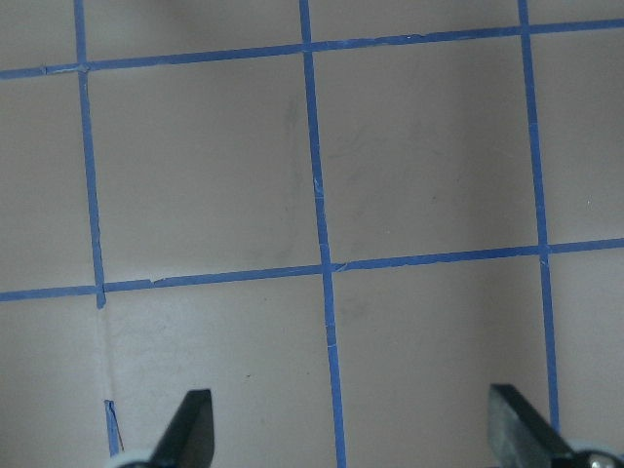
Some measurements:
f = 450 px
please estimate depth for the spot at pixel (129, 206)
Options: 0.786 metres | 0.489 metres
0.489 metres
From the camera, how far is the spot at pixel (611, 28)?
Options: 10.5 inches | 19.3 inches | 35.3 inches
19.3 inches
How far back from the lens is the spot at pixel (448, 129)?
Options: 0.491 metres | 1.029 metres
0.491 metres
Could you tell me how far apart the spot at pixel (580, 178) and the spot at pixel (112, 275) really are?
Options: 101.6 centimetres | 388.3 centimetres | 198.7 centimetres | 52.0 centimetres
52.0 centimetres
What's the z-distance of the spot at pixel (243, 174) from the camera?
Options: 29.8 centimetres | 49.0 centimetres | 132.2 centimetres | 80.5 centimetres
49.0 centimetres
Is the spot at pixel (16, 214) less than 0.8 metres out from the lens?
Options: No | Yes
Yes
